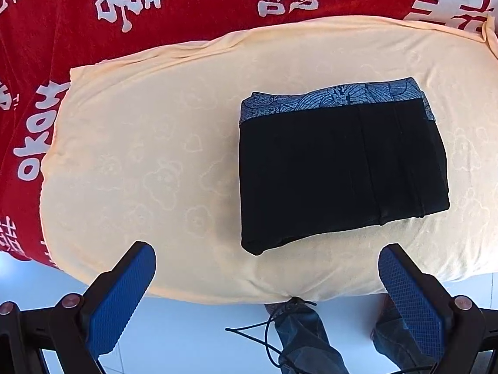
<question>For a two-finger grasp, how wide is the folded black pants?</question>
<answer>0.20 m.</answer>
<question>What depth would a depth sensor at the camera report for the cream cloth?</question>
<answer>0.44 m.</answer>
